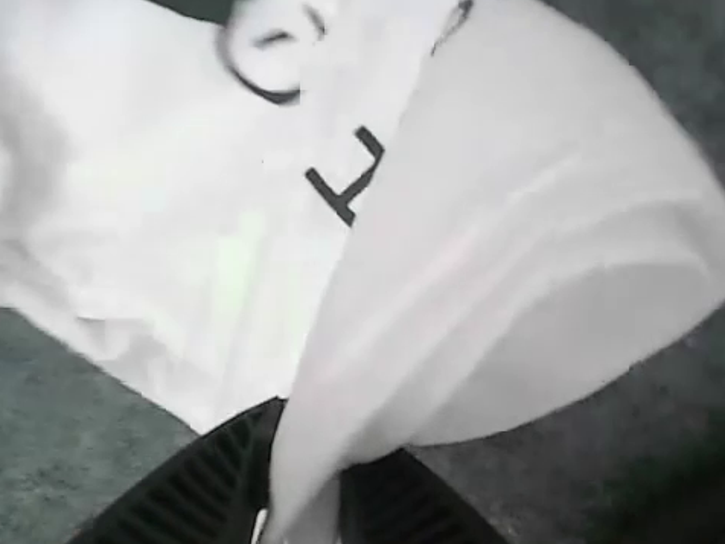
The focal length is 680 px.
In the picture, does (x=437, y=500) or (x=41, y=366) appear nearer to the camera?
(x=437, y=500)

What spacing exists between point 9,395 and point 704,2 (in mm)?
228

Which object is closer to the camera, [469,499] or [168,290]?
[168,290]

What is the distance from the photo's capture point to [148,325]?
0.20m

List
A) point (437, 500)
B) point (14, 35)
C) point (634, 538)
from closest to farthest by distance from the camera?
point (437, 500), point (14, 35), point (634, 538)

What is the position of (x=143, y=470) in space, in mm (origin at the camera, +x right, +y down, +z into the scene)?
(-72, 66, 223)

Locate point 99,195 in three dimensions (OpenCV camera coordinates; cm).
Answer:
(-7.3, -2.1, 19.2)

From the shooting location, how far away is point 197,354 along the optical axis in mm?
202

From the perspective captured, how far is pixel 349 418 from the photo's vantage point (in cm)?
11.4

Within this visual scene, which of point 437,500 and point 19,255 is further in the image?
point 19,255

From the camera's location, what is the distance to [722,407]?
223mm

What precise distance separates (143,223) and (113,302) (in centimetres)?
2.5

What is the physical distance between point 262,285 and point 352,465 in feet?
0.30

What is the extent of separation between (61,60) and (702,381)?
211 millimetres

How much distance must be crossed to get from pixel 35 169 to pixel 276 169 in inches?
2.57

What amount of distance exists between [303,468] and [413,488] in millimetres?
20

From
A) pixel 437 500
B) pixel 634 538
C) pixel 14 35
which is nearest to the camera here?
pixel 437 500

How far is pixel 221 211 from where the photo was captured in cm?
19.1

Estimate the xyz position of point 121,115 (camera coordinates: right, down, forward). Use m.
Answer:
(-0.065, -0.042, 0.186)

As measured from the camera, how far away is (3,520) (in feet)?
0.75

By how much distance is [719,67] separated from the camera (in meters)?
0.19

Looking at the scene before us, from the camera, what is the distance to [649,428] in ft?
0.74

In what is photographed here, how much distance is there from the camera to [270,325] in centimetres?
19.8
